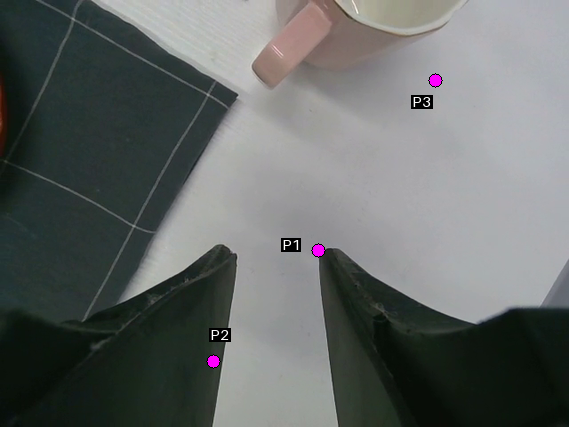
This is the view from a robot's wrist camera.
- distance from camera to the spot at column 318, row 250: 27.6 centimetres.
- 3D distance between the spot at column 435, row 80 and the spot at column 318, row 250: 16.3 centimetres.
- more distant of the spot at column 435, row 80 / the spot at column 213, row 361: The spot at column 435, row 80.
